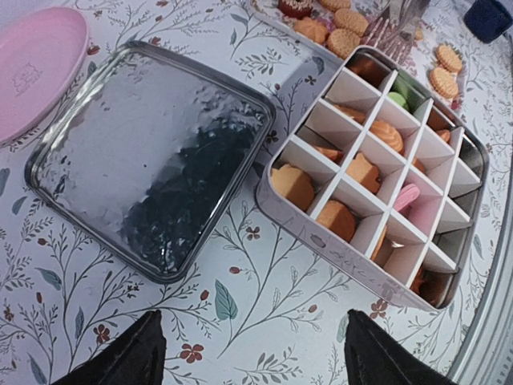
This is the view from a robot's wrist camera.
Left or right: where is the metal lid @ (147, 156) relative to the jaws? Left.
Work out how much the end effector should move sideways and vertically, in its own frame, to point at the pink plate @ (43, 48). Left by 259 mm, then up by 141 mm.
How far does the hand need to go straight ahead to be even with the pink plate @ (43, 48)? Around 223 mm.
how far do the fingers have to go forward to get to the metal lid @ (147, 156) Around 147 mm.
